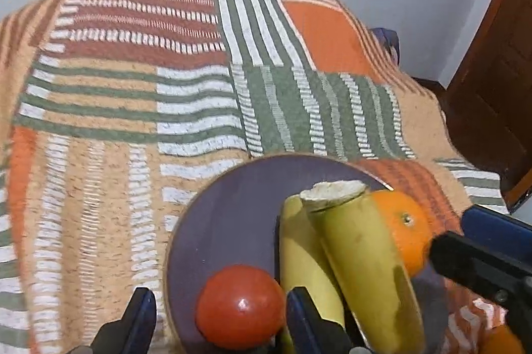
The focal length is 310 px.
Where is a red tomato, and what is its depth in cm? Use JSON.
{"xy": [240, 307], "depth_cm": 14.1}
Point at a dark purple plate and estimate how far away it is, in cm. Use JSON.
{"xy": [222, 218], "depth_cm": 19.8}
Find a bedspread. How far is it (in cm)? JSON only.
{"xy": [121, 142], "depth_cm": 23.0}
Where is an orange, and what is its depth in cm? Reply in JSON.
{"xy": [406, 228], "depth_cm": 16.4}
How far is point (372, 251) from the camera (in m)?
0.137
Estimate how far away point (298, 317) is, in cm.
9.9
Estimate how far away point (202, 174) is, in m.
0.234
